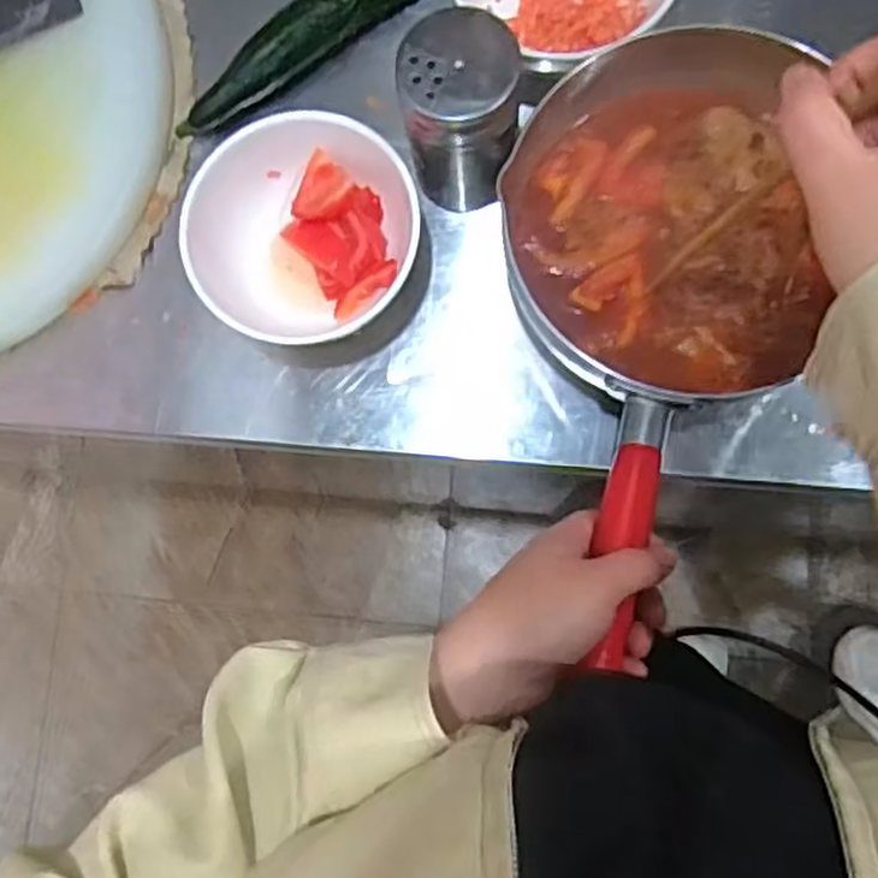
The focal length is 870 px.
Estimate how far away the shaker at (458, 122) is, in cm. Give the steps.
Edge pixels: (458, 6), (458, 213)
Actual size ≈ 11.7 cm
Apparent size = 213 - 6 = 207 px
Depth = focal length × actual size / apparent size = 870 × 11.7 / 207 = 49.2 cm
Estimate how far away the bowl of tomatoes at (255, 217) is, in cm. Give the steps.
Edge pixels: (178, 227), (421, 227)
Actual size ≈ 14.7 cm
Apparent size = 421 - 178 = 243 px
Depth = focal length × actual size / apparent size = 870 × 14.7 / 243 = 52.6 cm
